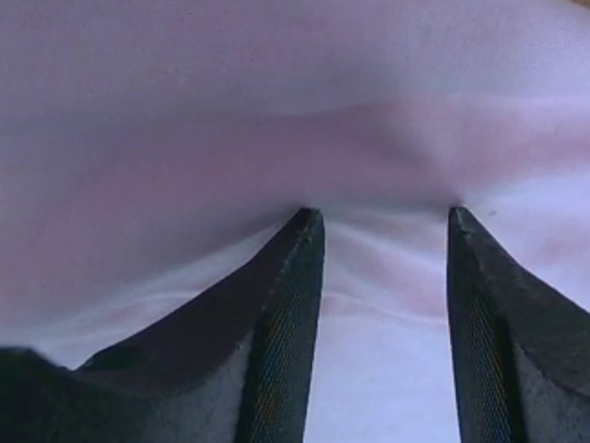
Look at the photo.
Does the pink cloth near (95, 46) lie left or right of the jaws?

left

